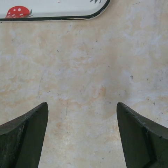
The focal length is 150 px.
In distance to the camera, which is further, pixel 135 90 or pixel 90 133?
pixel 90 133

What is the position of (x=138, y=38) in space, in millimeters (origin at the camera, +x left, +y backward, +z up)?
(-94, -256, 77)

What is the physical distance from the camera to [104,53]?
0.277 m

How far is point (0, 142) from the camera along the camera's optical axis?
64mm

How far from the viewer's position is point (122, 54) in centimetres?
26.5

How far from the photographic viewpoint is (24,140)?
0.089 m

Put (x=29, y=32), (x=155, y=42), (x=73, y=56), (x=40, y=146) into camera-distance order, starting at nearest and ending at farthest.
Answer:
(x=40, y=146)
(x=155, y=42)
(x=73, y=56)
(x=29, y=32)

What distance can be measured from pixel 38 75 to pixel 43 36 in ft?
0.277

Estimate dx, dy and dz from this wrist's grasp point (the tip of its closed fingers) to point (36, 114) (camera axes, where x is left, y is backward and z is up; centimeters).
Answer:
(3.3, 4.0, -0.1)

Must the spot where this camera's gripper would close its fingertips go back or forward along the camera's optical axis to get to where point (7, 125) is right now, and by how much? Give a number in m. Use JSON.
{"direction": "back", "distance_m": 0.060}

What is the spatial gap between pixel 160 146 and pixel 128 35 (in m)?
0.232

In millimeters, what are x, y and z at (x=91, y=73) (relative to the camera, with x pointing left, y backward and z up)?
(-14, -285, 19)

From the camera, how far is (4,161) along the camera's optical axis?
6.7 cm

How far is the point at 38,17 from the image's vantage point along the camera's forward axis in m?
0.319

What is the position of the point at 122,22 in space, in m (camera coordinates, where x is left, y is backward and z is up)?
(-0.068, -0.268, 0.109)

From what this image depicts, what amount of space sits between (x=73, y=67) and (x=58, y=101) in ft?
0.244

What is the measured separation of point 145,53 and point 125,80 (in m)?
0.055

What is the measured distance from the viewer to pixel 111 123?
0.875 ft

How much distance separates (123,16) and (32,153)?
258 mm

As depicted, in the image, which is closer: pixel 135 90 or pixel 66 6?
pixel 135 90

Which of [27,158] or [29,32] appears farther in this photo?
[29,32]

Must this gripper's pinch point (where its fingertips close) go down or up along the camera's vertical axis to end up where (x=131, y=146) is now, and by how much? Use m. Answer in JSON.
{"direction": "down", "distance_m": 0.022}

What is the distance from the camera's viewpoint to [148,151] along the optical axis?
7.6cm

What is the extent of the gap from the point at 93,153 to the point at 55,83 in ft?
0.502

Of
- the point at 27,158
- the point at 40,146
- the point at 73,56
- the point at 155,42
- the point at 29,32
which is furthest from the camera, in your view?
the point at 29,32

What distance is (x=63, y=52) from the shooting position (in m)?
0.308

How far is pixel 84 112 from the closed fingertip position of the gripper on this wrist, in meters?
0.141
